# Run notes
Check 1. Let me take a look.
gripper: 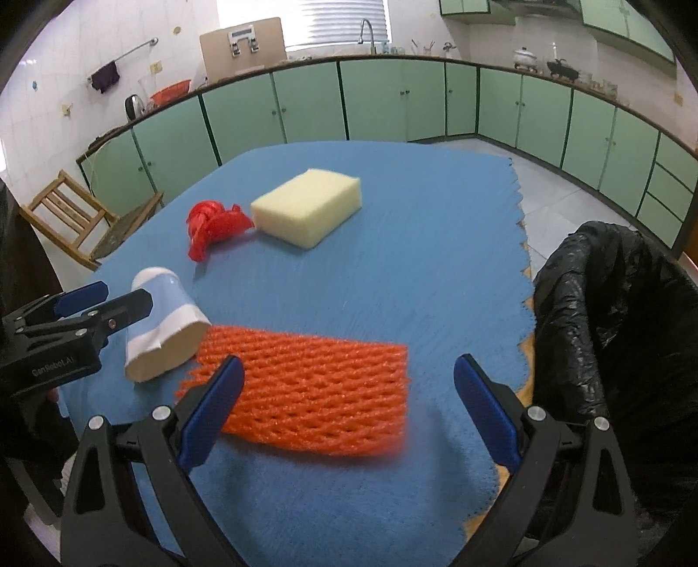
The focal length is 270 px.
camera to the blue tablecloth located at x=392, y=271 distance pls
about 20.4 centimetres
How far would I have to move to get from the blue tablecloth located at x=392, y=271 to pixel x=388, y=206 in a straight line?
about 9.7 centimetres
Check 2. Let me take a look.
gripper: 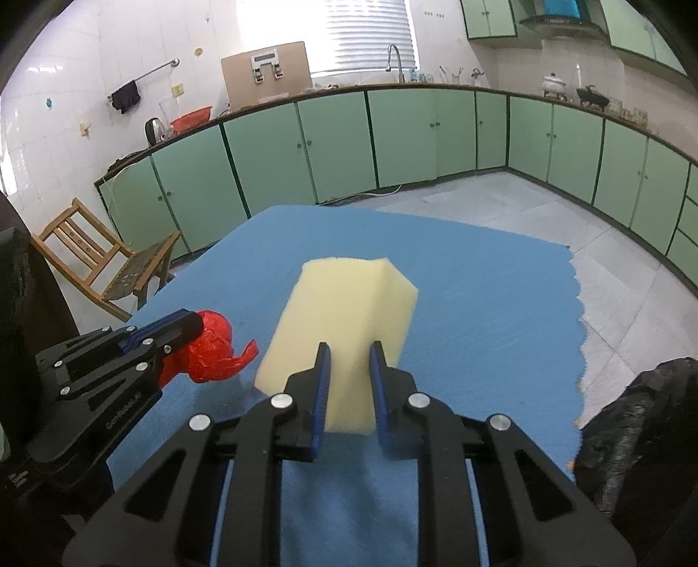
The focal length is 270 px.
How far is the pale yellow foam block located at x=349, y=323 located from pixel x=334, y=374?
about 2.5 centimetres
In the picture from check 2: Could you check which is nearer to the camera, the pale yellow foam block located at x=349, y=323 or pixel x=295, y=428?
pixel x=295, y=428
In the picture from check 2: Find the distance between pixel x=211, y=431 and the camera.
about 5.9 centimetres
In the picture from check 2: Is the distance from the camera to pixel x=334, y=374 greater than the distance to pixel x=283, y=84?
nope
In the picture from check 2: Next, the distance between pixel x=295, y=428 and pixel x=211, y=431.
about 2.5 centimetres
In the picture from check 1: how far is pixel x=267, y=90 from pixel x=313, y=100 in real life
about 29.2 centimetres
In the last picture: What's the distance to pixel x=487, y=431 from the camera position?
about 6.0 centimetres
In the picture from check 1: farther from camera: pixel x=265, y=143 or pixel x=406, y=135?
pixel x=406, y=135
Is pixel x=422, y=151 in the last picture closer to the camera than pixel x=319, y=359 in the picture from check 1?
nope
